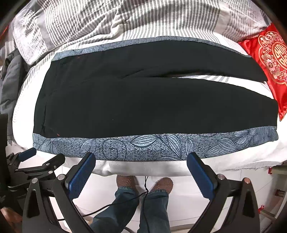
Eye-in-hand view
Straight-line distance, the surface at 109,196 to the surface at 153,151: 60.9 centimeters.
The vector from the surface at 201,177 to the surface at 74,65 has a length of 39.2 centimeters.
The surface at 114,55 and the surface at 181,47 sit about 19.3 centimeters from each other.
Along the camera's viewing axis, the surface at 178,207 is 52.5 centimeters out.
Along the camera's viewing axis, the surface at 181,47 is 24.3 centimeters out.
